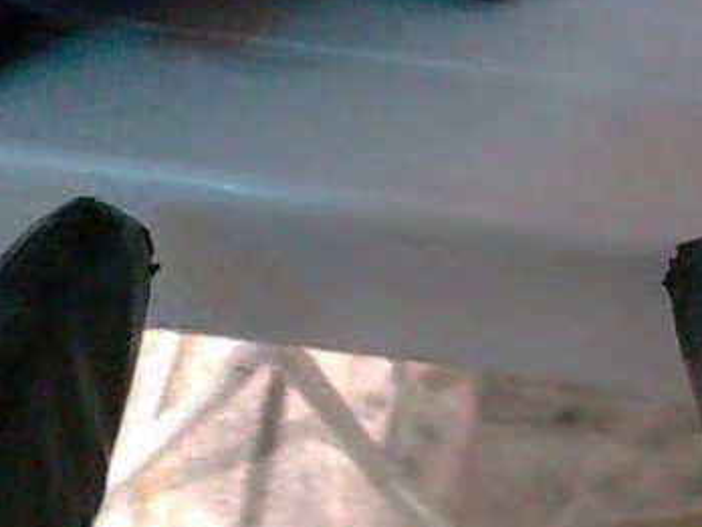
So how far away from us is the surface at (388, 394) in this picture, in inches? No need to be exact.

I'd estimate 37 in.

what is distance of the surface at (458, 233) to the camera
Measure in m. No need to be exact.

It's roughly 0.12 m from the lens.

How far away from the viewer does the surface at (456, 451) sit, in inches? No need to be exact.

Looks like 35 in.

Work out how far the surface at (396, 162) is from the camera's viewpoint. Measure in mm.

The surface at (396, 162) sits about 120 mm away.

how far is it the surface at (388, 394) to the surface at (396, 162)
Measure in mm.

About 827 mm.

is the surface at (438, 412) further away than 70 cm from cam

yep

